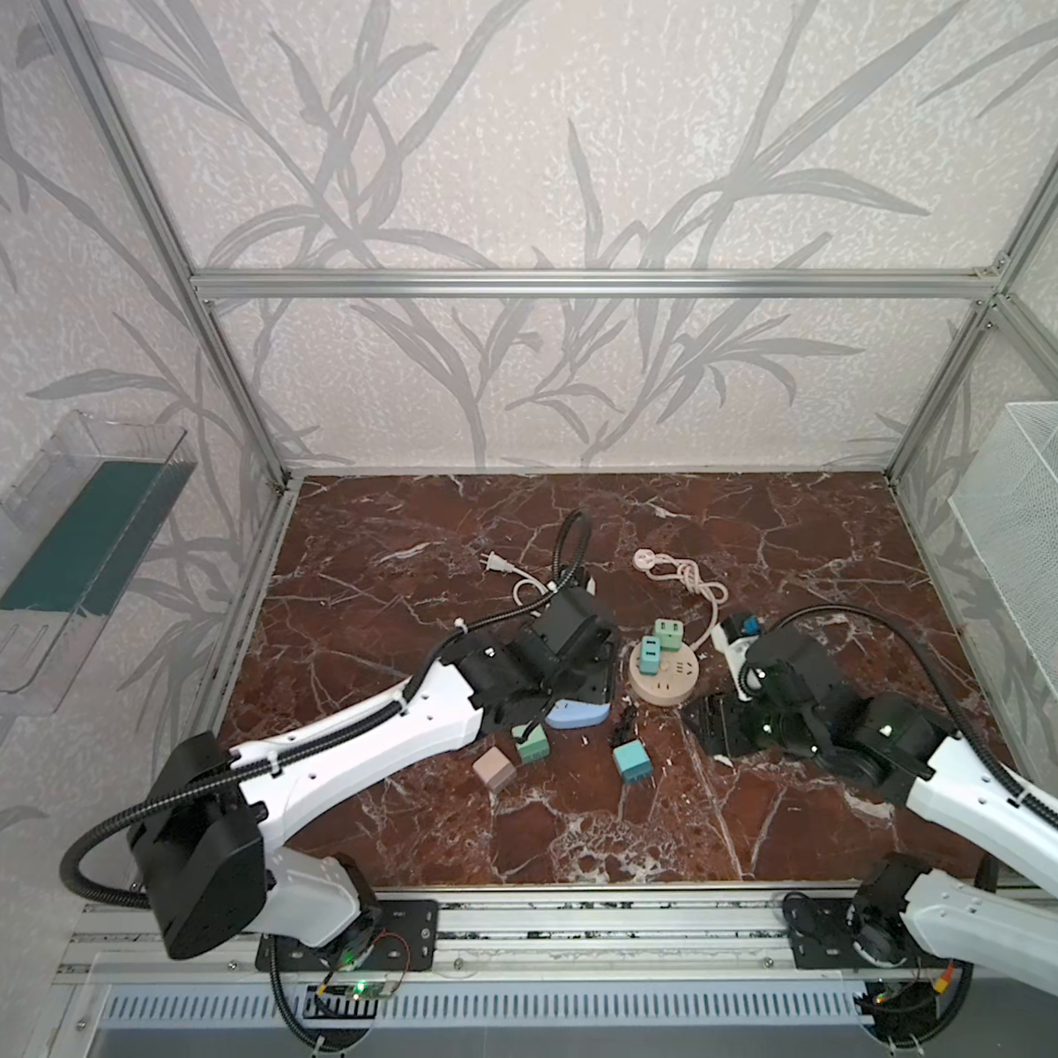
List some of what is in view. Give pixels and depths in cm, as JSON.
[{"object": "black coiled usb cable", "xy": [627, 728], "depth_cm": 90.7}, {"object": "pink power strip cable", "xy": [659, 568], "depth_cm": 109.6}, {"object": "teal cube charger", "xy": [635, 765], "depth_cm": 86.2}, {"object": "pink cube charger", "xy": [495, 771], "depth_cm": 85.4}]
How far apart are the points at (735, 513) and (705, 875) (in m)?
0.614
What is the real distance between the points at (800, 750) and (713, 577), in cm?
48.6
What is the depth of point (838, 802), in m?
0.854
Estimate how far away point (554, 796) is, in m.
0.858
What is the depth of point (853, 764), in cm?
53.5
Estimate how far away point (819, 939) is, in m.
0.748
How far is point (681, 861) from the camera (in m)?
0.809
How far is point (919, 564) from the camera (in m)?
1.113
